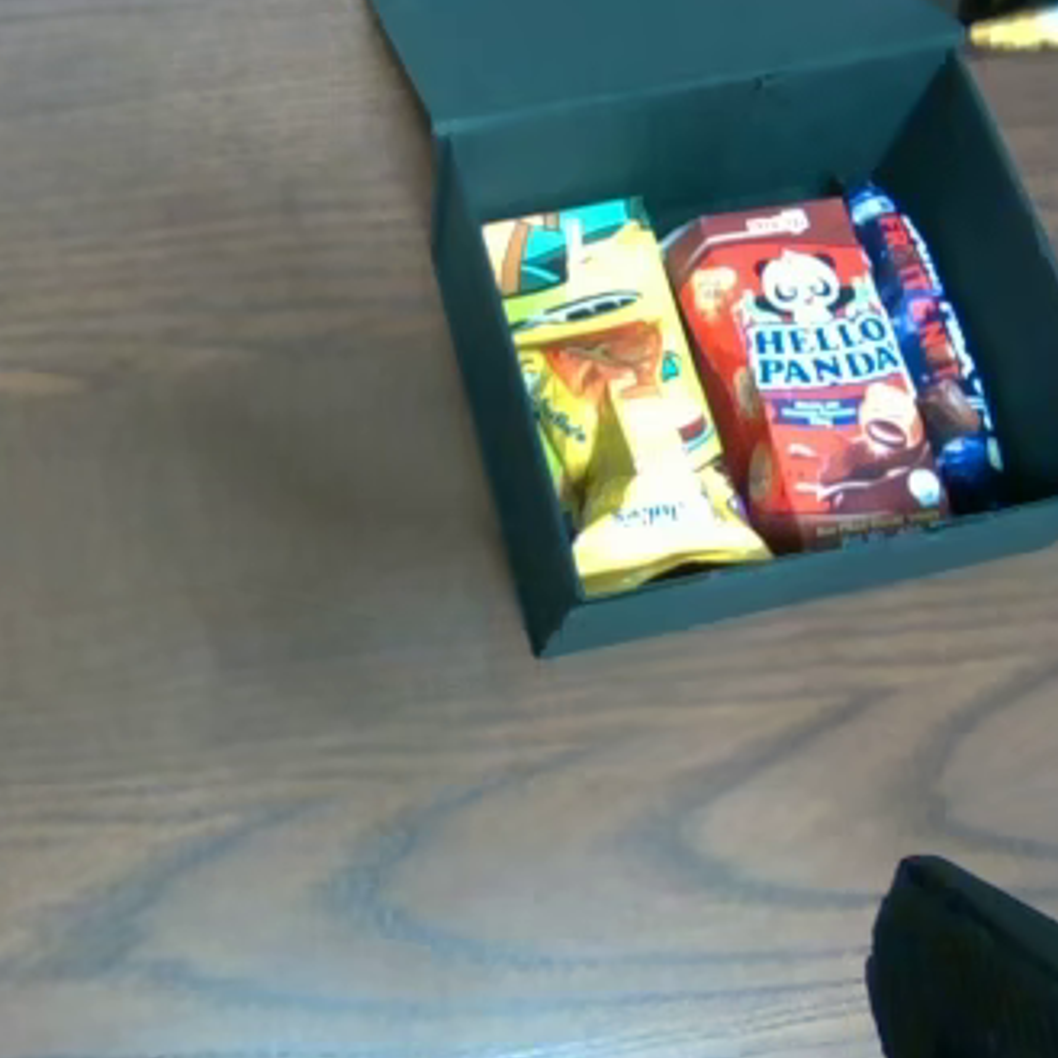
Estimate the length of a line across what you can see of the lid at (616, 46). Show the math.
True size ≈ 20.9 cm
Opposite edges: (393, 46), (953, 46)
Size in the image = 953 - 393 = 560 px
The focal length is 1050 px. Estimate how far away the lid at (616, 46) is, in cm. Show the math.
Distance = focal length · true size / size in the image = 1050 · 20.9 / 560 = 39.2 cm
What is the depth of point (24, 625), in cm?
40.2
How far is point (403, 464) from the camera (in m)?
0.419
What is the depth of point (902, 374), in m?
0.374
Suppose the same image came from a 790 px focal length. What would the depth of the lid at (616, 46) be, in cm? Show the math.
Distance = focal length · true size / size in the image = 790 · 20.9 / 560 = 29.5 cm
